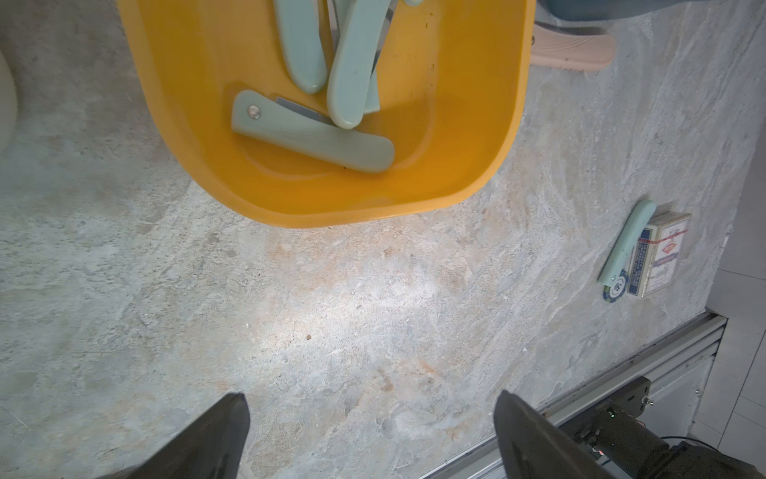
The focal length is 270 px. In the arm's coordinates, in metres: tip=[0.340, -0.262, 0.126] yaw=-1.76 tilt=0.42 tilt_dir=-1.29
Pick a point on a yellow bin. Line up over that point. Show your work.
Yellow bin: pixel (186, 124)
Going straight down, the gripper lands at: (317, 282)
Gap right in the image ~ -0.053 m
Gap up in the image ~ 0.090 m
Image right, in the arm's axes = (cos(yaw), sin(yaw)) = (cos(-1.76), sin(-1.76)) = (-0.188, -0.982)
Image up, in the arm's axes = (-sin(yaw), cos(yaw)) = (0.982, -0.188)
Move = gap right * image right + gap up * image up = -0.053 * (-0.188, -0.982) + 0.090 * (0.982, -0.188) = (0.098, 0.035) m
Target = tip + move = (0.340, -0.262) + (0.098, 0.035) = (0.438, -0.227) m
Distance to move = sqrt(0.098**2 + 0.035**2) = 0.104 m
Lined up to begin with (within 0.02 m)? 0.104 >= 0.02, so no
